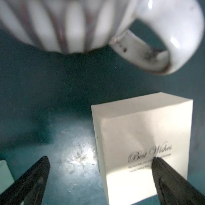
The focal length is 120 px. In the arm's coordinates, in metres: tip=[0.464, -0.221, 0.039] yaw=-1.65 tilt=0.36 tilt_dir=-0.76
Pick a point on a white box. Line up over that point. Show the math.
White box: at (143, 142)
Going straight down, the gripper lands at: (102, 165)
Offset right in the image ≈ 0.029 m
Offset up in the image ≈ 0.021 m
Image right, in the arm's axes = (cos(yaw), sin(yaw)) = (cos(-1.65), sin(-1.65)) = (-0.079, -0.997)
Image up, in the arm's axes = (-sin(yaw), cos(yaw)) = (0.997, -0.079)
Move = offset right × image right + offset up × image up = 0.029 × (-0.079, -0.997) + 0.021 × (0.997, -0.079) = (0.019, -0.031) m
Goal = tip + move = (0.464, -0.221) + (0.019, -0.031) = (0.483, -0.252) m
Distance to move = √(0.019² + (-0.031)²) = 0.036 m
Lined up before the move (within 0.02 m)? 0.036 ≥ 0.02, so no
